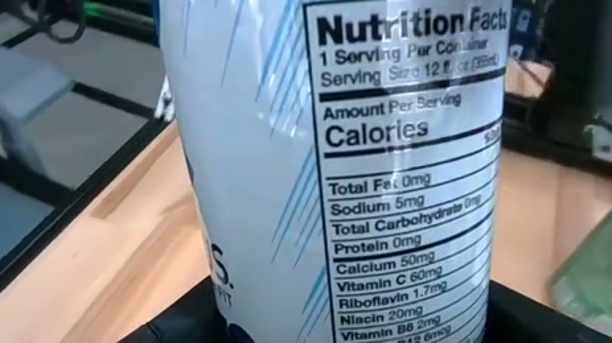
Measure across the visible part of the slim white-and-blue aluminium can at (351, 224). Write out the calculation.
True span ≈ 4.8 cm
Opposite edges: (202, 224), (492, 224)
Span in the image = 492 - 202 = 290 px
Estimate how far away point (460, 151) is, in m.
0.062
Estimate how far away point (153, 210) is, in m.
0.356
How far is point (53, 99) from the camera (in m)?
0.458
